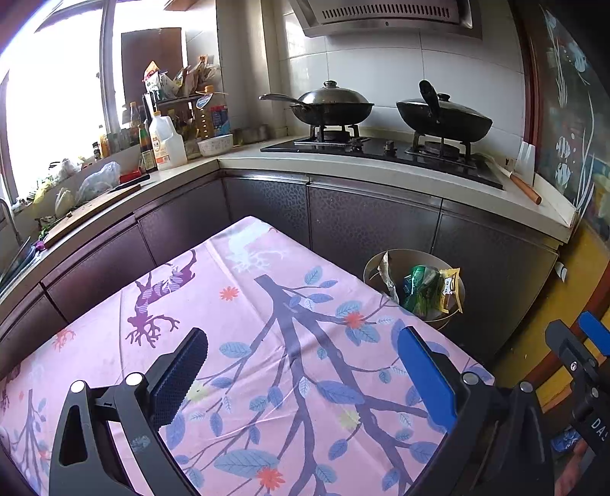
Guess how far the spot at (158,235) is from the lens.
675 mm
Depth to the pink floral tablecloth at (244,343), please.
298 mm
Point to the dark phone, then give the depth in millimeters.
dark phone not visible
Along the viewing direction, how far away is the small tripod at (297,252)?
small tripod not visible
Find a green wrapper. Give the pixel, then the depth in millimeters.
(419,289), 379 mm
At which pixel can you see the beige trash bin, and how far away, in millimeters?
(371,267), 477 mm
